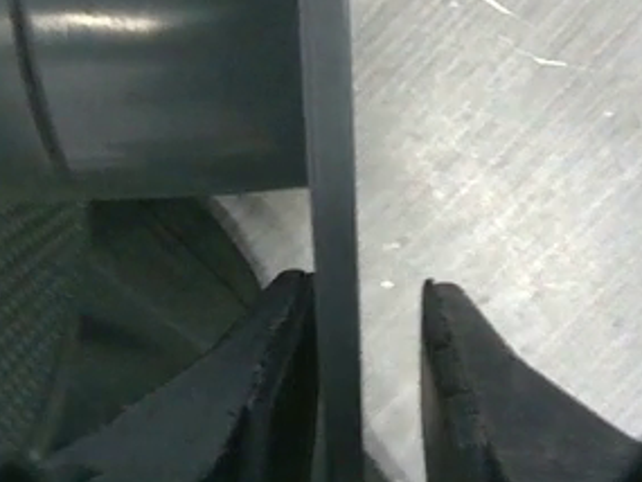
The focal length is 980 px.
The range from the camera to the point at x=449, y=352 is 10.8 cm.
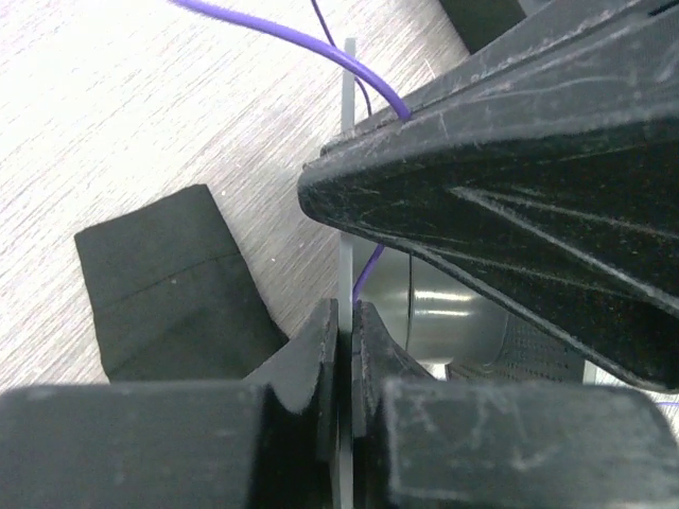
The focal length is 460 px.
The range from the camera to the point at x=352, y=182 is 8.5 cm.
